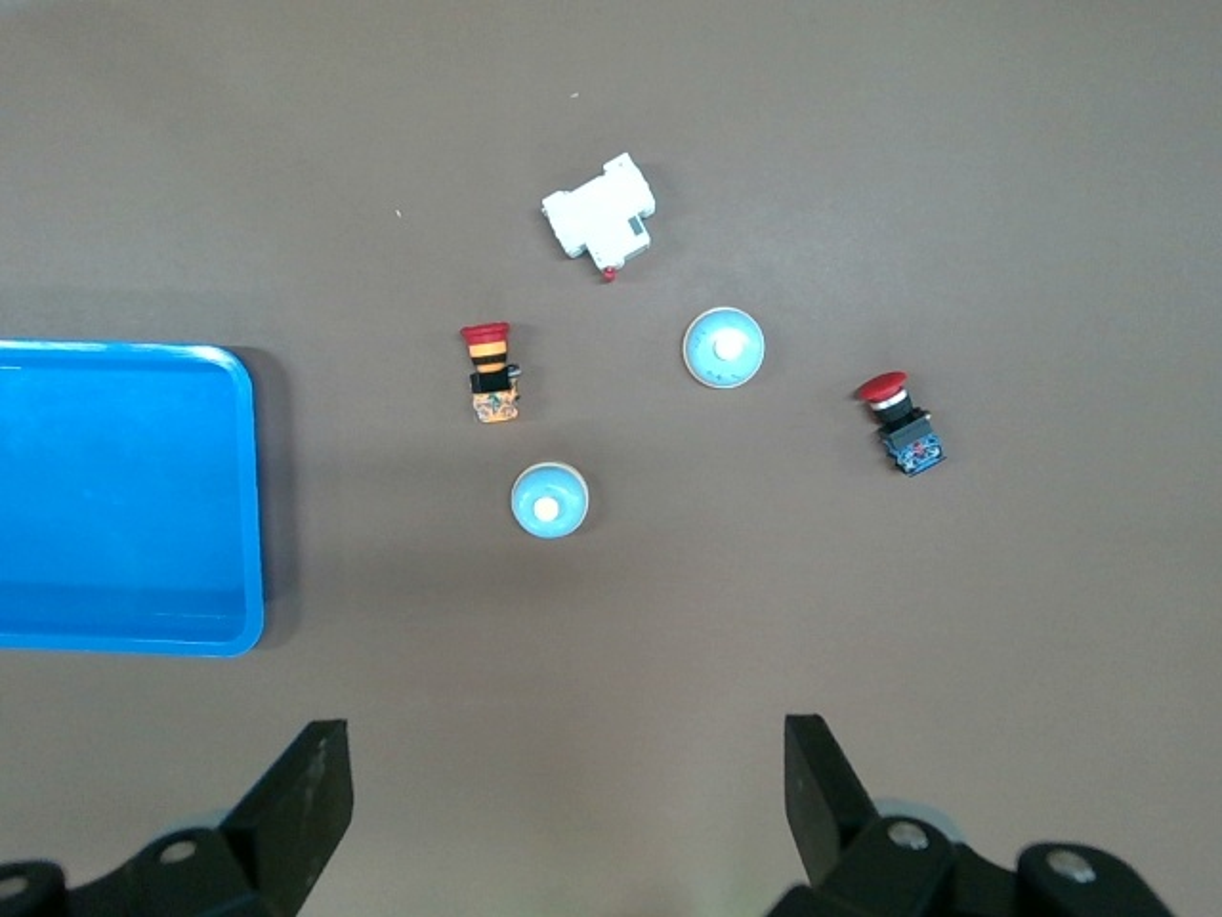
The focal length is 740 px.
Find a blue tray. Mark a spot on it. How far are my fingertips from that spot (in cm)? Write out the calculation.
Where the fingertips would meet: pixel (566, 730), depth ≈ 16.4 cm
Blue tray: pixel (128, 491), depth ≈ 63.5 cm
Forward = object depth - fingertip depth = 63.5 - 16.4 = 47.1 cm
Right of the fingertips ≈ -41.0 cm
Down from the fingertips ≈ -3.3 cm
Total distance = sqrt(forward^2 + right^2 + down^2) = sqrt(47.1^2 + (-41.0)^2 + (-3.3)^2) = 62.5 cm
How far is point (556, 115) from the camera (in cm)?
57.5
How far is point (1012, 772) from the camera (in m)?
0.646
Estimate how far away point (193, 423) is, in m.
0.622
